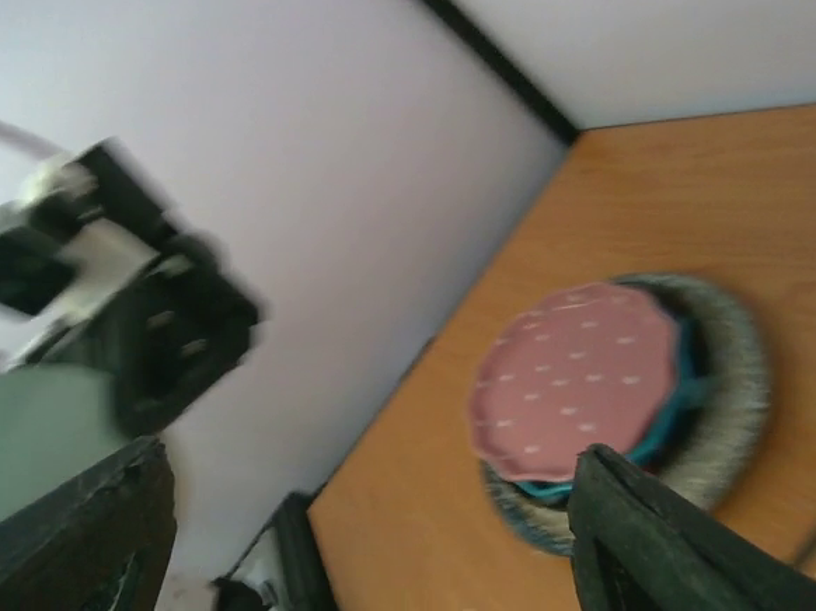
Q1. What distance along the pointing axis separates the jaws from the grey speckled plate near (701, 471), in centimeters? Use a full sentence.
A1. Along the tool axis, the grey speckled plate near (701, 471) sits beyond the tool tip by 20.3 cm.

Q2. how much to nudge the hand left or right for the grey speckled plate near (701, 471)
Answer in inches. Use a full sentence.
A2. With respect to the gripper tips, the lateral displacement of the grey speckled plate near (701, 471) is 9.0 in right.

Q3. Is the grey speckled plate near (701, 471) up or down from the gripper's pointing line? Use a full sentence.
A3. For pointing at the grey speckled plate near (701, 471), the required vertical shift in the gripper's frame is down.

